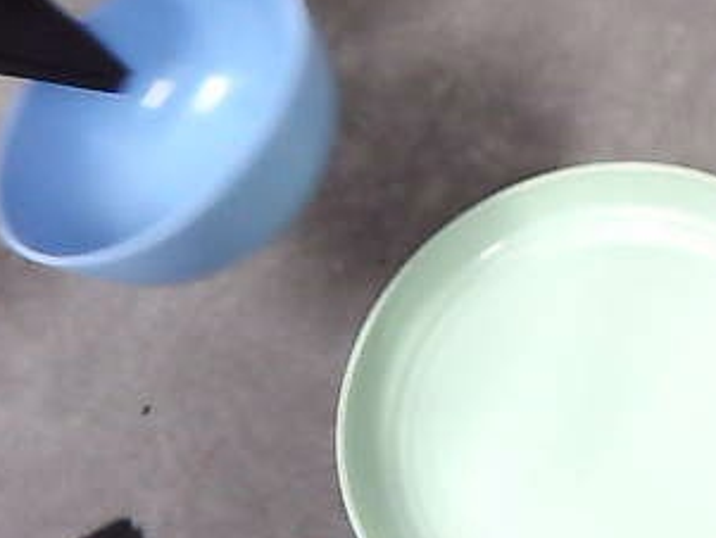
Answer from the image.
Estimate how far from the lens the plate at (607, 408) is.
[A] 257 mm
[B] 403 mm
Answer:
B
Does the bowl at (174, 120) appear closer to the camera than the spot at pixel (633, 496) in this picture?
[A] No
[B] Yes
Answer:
A
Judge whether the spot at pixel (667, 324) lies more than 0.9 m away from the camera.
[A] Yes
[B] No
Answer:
B
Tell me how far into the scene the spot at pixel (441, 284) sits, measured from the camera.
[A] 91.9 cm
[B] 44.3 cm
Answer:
B
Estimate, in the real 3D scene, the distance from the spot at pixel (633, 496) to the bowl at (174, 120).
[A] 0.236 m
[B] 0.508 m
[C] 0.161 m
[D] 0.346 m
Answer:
A
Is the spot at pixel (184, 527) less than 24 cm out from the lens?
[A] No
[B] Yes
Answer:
A
